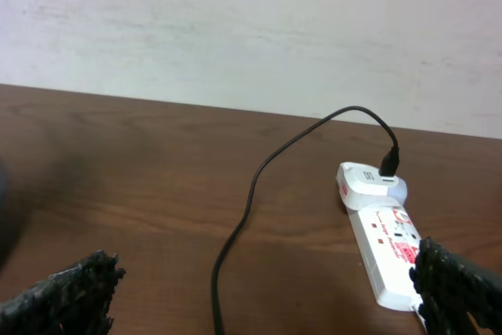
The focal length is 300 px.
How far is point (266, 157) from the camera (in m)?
0.462
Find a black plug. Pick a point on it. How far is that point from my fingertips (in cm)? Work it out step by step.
Where the fingertips would meet: pixel (255, 277), depth ~ 9.5 cm
Black plug: pixel (389, 164), depth ~ 37.2 cm
Forward = object depth - fingertip depth = 37.2 - 9.5 = 27.7 cm
Right of the fingertips ~ 16.6 cm
Down from the fingertips ~ -3.7 cm
Distance = sqrt(forward**2 + right**2 + down**2) = sqrt(27.7**2 + 16.6**2 + (-3.7)**2) = 32.5 cm
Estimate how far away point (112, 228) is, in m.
0.314
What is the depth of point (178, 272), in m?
0.277
